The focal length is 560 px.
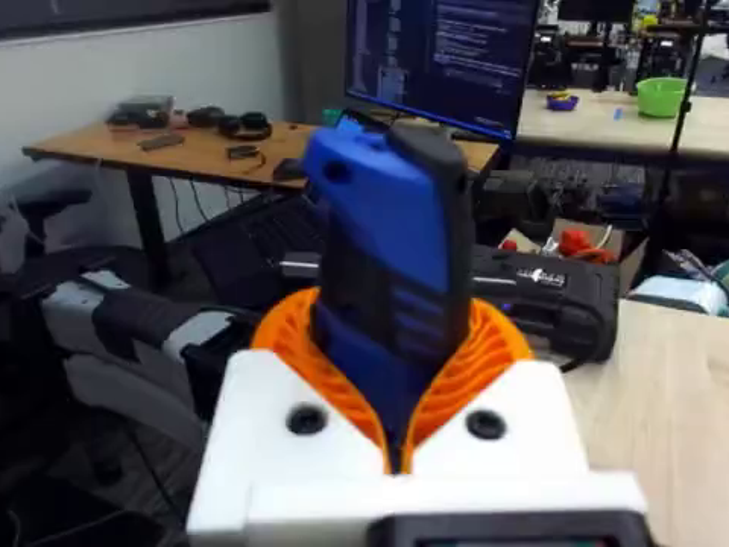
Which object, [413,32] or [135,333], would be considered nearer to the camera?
[135,333]

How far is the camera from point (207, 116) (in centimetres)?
209.6

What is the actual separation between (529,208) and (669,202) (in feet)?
2.104

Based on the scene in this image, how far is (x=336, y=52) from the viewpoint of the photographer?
3.161 metres

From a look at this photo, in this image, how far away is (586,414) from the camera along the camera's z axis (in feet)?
1.971

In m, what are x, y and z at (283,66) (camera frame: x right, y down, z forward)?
(-0.508, -1.301, 3.474)

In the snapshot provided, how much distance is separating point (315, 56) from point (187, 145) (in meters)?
1.596

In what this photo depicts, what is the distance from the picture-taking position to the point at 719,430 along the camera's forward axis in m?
0.573

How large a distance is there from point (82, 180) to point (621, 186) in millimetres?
2481

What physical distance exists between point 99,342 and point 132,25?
245.6cm

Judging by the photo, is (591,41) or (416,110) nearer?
(416,110)

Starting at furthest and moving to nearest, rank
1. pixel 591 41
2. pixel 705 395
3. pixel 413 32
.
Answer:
pixel 591 41, pixel 413 32, pixel 705 395

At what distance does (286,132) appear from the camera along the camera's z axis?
203.8 centimetres

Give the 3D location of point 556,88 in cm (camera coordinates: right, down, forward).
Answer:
(92.7, -89.2, 264.8)

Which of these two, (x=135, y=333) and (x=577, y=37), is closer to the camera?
(x=135, y=333)

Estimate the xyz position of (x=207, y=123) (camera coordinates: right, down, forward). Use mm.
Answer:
(-595, -568, 2112)

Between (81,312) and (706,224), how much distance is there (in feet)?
7.219

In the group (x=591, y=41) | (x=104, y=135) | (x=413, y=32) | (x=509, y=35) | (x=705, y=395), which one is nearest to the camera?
(x=705, y=395)

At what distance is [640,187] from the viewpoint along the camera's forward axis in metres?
2.670

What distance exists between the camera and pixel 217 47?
294.3cm

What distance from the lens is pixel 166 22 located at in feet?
8.611

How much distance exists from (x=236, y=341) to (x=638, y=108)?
2.362 metres

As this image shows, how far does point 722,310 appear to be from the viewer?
0.803 m
